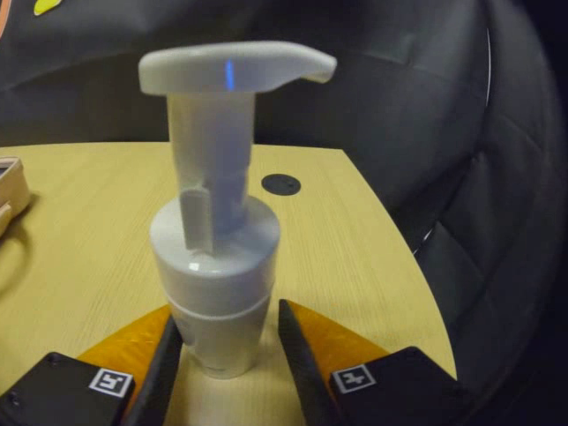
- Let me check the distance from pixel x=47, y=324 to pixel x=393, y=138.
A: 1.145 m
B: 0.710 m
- B
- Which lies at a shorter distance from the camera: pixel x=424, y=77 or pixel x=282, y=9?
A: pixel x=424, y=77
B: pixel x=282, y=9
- B
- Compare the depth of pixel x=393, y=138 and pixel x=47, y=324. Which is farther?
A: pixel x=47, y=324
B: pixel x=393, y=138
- B
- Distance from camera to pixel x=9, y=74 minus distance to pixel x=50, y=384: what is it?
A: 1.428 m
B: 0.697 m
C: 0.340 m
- C
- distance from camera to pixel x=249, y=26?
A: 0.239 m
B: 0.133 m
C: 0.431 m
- C
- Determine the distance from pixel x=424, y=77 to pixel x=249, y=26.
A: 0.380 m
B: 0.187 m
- A
